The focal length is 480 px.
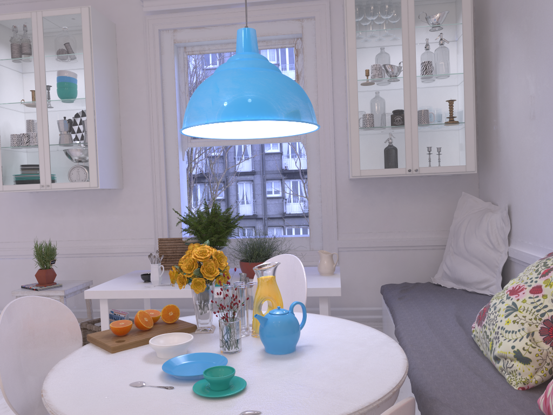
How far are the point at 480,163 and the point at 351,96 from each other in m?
1.09

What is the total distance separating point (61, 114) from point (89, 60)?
1.46ft

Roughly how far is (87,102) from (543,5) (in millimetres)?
2898

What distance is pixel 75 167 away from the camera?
137 inches

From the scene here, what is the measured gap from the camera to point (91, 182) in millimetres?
3467

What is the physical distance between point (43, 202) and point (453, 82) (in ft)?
10.8

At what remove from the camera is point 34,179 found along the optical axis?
3521 mm

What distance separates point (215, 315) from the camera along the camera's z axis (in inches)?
82.9

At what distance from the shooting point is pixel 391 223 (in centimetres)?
361

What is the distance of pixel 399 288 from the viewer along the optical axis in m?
3.14

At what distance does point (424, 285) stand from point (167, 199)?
206cm

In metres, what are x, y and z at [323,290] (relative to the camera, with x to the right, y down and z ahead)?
(0.26, 0.46, 2.67)

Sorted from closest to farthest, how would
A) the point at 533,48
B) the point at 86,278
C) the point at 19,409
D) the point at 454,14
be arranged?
the point at 19,409 < the point at 533,48 < the point at 454,14 < the point at 86,278

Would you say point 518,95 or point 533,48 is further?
point 518,95

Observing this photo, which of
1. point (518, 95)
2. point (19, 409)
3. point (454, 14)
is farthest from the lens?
point (454, 14)

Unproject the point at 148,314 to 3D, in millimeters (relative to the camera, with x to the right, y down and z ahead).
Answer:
(-496, 417, 1861)

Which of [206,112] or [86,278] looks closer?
[206,112]

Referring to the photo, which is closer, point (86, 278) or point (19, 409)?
point (19, 409)

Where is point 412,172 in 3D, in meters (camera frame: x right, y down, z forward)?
(0.90, -0.23, 3.19)

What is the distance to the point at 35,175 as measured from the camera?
352 centimetres

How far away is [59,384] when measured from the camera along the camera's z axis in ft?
4.53

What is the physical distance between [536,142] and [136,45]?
2.94 metres

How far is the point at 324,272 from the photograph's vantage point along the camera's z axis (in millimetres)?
3034
